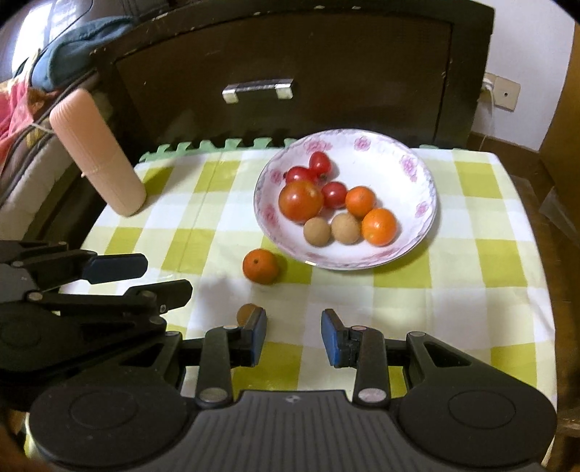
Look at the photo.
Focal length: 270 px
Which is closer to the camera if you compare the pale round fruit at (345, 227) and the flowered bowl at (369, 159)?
The pale round fruit.
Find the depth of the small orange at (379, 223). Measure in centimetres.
About 22.8 cm.
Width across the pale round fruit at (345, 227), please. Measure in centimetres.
About 2.7 cm.
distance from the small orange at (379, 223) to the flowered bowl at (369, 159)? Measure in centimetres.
About 11.2 cm.
